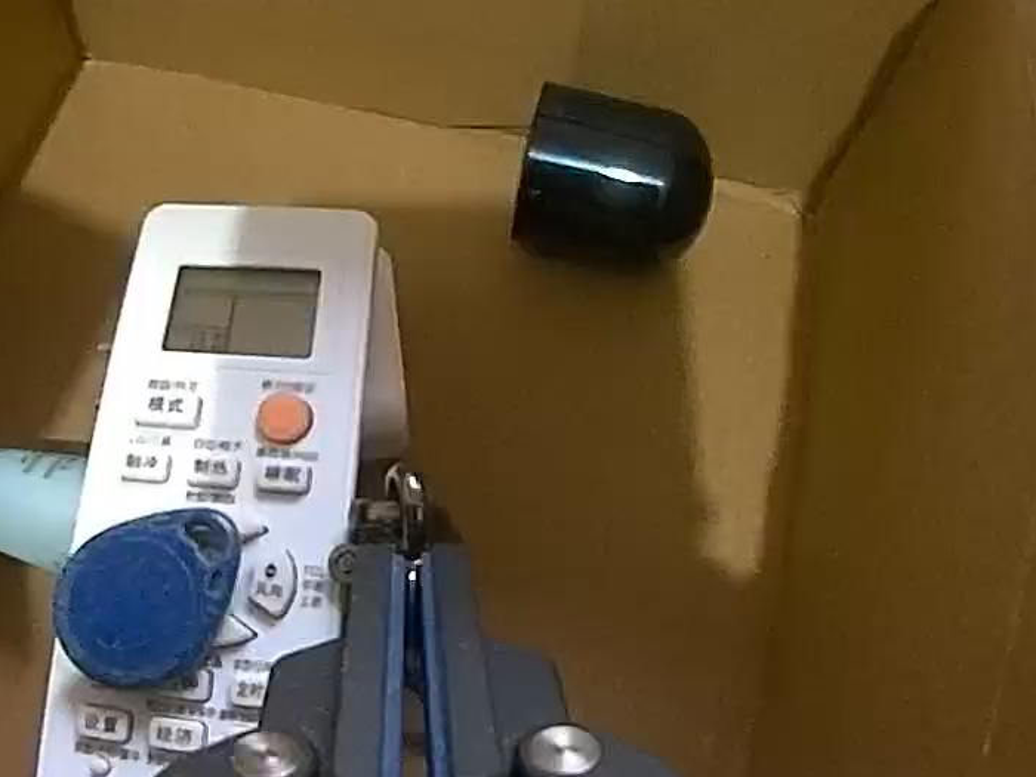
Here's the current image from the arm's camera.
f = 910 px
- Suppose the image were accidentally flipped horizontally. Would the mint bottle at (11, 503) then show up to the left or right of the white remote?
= right
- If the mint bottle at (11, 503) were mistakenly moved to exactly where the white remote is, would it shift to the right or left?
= right
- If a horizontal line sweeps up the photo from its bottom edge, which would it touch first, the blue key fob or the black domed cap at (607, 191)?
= the blue key fob
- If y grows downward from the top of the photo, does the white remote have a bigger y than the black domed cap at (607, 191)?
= yes
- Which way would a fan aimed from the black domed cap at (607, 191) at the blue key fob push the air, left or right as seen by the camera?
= left
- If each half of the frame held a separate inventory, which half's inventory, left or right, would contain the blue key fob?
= left
